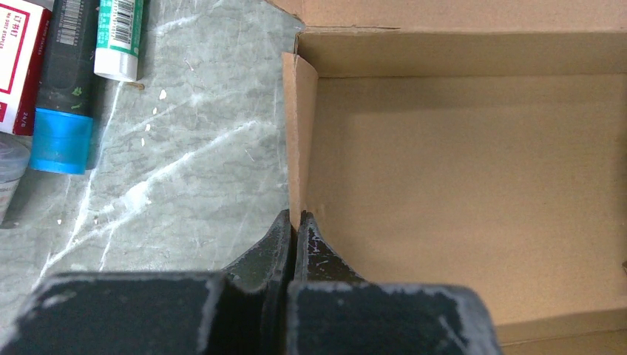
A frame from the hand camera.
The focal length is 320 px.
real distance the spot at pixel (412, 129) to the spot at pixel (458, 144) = 3.2 cm.
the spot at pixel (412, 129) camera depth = 19.2 cm.
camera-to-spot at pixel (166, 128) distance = 18.6 cm.
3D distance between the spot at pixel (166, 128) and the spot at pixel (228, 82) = 4.5 cm.
